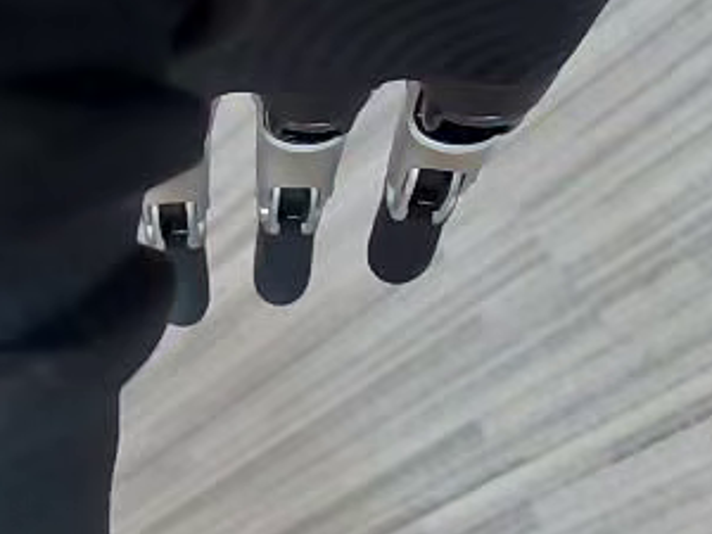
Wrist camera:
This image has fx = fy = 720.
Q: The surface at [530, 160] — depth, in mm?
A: 887 mm.
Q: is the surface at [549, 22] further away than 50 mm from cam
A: Yes
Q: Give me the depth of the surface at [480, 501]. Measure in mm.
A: Around 717 mm.
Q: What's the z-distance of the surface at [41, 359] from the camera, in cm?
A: That's 5.7 cm.
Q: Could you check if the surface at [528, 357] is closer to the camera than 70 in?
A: Yes
